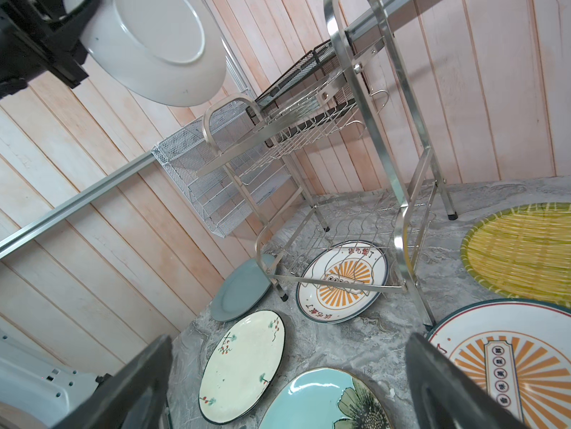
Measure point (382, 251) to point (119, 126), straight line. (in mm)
792mm
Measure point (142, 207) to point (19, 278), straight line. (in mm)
309mm
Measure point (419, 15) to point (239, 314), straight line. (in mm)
710mm
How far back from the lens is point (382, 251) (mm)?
511mm
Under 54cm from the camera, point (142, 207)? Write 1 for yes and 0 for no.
0
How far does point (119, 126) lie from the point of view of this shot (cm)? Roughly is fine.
71cm
